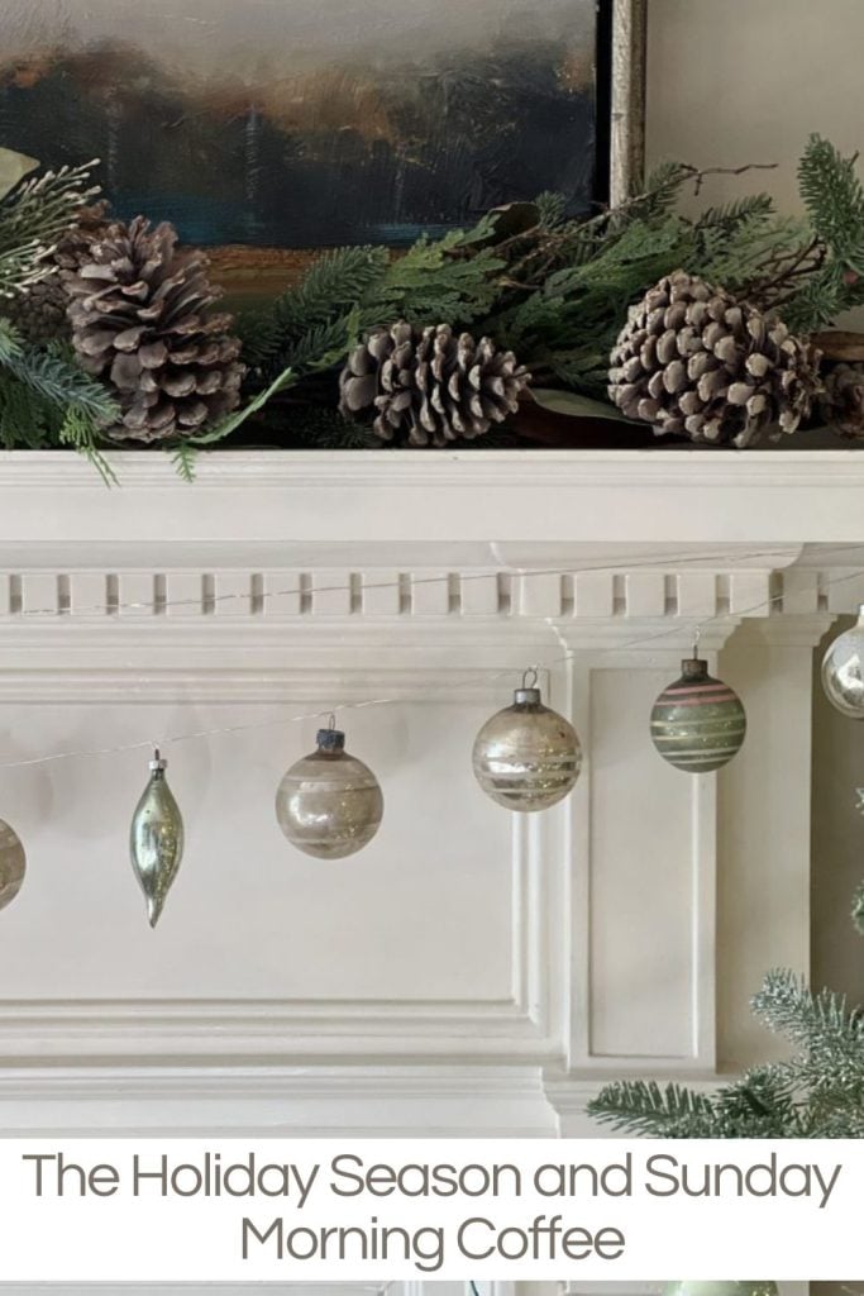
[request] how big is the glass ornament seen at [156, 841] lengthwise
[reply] 102 millimetres
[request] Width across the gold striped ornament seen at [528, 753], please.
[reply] 61 millimetres
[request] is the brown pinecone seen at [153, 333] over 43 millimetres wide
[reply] yep
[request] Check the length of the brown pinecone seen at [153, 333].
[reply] 113 millimetres
